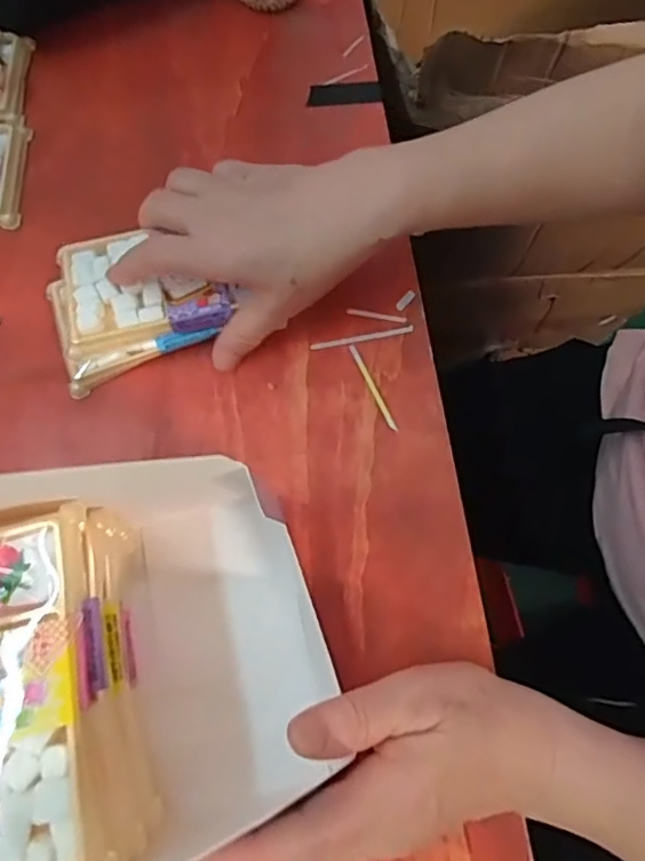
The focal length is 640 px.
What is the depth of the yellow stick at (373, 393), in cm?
39.2
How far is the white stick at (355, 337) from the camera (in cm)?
40.2
